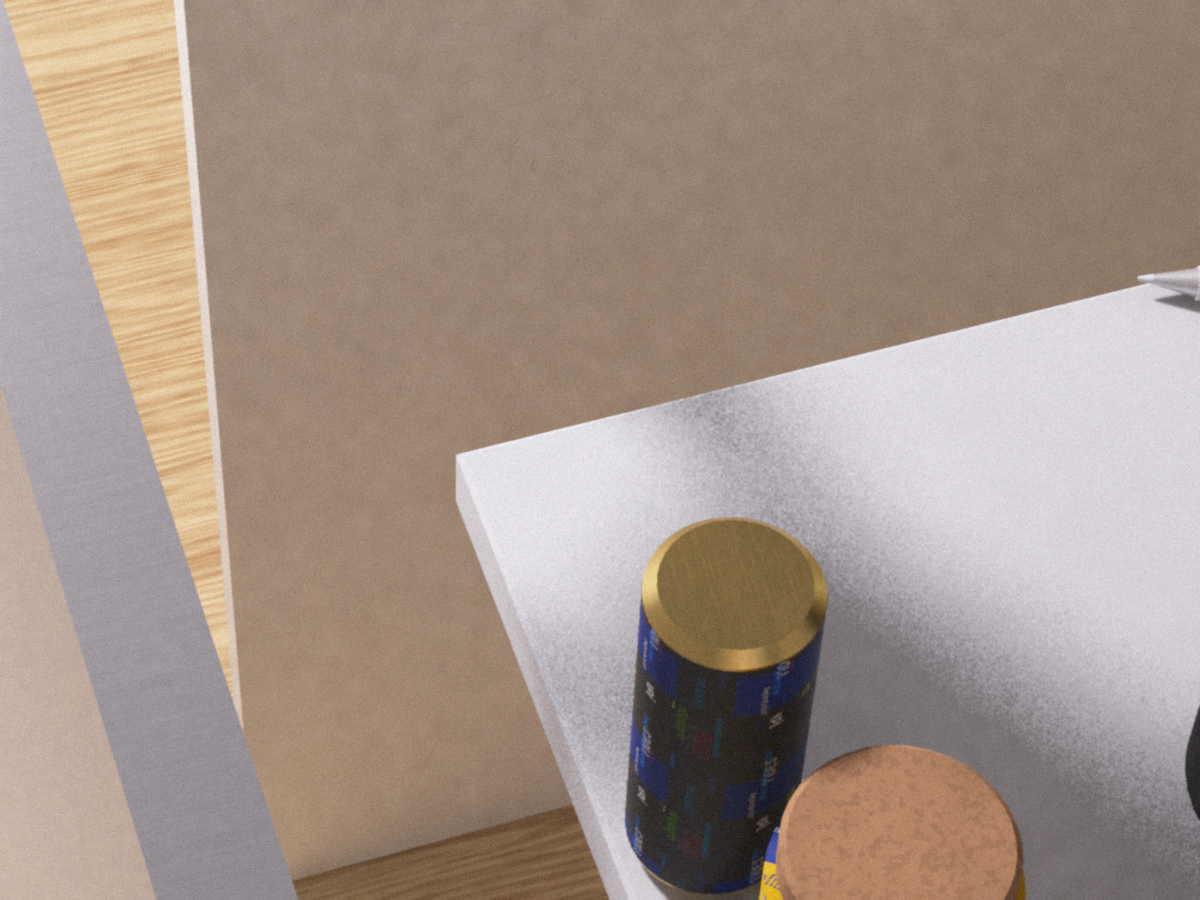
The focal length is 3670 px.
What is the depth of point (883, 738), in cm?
117.2
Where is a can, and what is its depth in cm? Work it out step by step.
Position in the image: (721, 700)
Edges: (633, 699), (811, 712)
Size in pixels = √((811 - 633)² + (712 - 699)²) = 178 px
True size ≈ 5.2 cm
Depth = focal length × true size / size in pixels = 3670 × 5.2 / 178 = 107.2 cm
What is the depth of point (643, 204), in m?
1.739
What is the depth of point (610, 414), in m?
1.864
